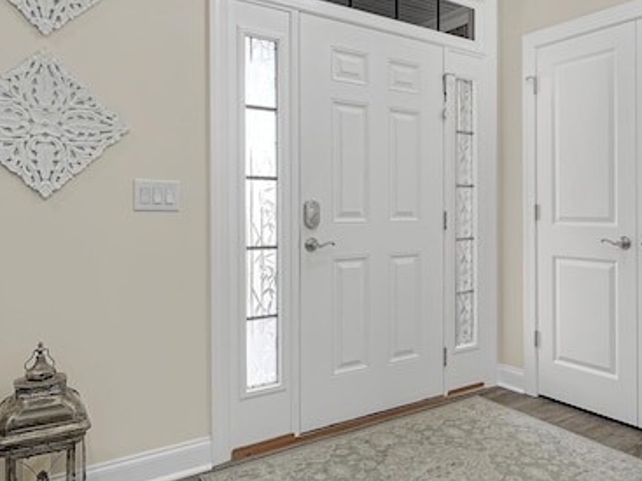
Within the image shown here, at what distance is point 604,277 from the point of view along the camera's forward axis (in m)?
2.74

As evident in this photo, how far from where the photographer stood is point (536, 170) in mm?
3079

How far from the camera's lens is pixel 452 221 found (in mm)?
3135

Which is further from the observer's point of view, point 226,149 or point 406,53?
point 406,53

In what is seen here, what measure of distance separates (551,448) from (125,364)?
1.84m

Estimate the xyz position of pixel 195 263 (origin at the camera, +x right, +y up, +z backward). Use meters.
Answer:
(-0.51, -0.09, -2.45)

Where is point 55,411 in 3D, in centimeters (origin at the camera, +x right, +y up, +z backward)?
(-83, -54, -197)

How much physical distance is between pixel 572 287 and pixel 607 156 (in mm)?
731

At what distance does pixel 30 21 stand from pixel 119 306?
3.52ft

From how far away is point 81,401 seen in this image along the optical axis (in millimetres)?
2141

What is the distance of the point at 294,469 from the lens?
241 cm

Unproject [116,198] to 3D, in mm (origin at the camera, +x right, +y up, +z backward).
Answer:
(-772, 167, -2294)

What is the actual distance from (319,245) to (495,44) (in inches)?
67.3

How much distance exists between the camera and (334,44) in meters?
2.72

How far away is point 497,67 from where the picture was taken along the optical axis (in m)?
3.27

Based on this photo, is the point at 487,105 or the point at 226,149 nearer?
the point at 226,149

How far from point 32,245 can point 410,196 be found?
1.72 metres

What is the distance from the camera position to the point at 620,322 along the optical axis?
2.68m

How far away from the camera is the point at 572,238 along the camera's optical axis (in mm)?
2890

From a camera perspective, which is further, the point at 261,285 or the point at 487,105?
the point at 487,105

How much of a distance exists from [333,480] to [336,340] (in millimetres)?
688
